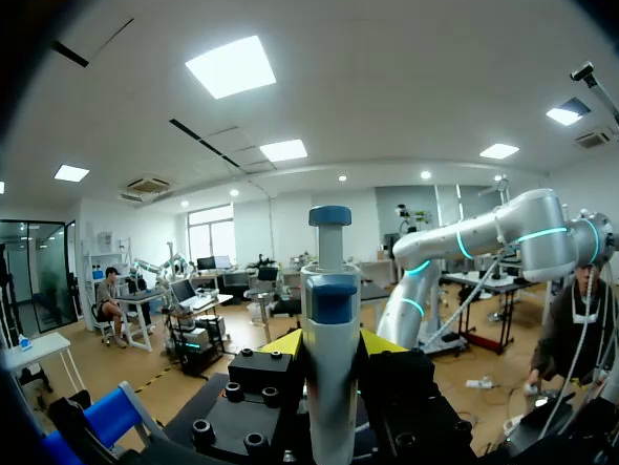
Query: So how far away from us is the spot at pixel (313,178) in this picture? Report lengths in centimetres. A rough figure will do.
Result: 444
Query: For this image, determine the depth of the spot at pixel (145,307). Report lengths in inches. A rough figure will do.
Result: 113
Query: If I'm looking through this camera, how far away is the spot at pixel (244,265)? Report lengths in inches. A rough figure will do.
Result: 212
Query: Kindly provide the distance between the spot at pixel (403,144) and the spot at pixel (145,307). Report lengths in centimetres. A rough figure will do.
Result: 497
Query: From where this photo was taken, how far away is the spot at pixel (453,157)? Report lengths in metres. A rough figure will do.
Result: 3.41
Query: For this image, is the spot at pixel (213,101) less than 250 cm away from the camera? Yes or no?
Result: yes
